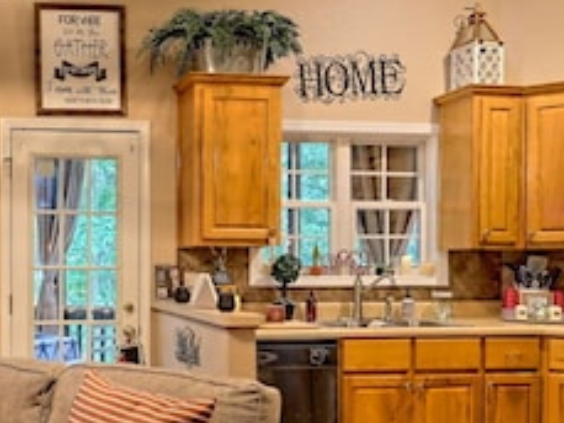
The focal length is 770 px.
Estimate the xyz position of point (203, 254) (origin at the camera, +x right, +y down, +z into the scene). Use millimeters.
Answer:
(-491, 265, 4740)

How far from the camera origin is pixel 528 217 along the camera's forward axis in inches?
201

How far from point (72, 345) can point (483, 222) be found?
2572 mm

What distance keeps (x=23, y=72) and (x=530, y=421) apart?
3.51 meters

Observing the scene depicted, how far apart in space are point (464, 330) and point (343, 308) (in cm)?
79

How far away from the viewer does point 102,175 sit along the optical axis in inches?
178

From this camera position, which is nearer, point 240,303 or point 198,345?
point 198,345

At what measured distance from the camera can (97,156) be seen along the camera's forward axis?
4490 mm

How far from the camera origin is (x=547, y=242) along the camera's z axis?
199 inches

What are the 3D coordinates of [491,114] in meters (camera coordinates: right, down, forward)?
(1.18, -0.55, 5.12)

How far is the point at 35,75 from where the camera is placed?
438cm

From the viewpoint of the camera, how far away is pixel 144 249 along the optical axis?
454 cm

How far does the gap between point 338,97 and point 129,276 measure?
179cm

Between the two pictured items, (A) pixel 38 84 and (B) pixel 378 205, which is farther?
(B) pixel 378 205

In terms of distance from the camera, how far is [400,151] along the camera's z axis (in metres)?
5.49

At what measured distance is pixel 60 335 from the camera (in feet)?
14.1

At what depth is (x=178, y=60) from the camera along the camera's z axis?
474 cm

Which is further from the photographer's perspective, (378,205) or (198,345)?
(378,205)

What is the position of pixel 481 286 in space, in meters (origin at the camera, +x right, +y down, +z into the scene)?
(1.23, 0.51, 5.40)

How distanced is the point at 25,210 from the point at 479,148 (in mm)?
2726

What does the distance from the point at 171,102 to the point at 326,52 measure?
1.07 m
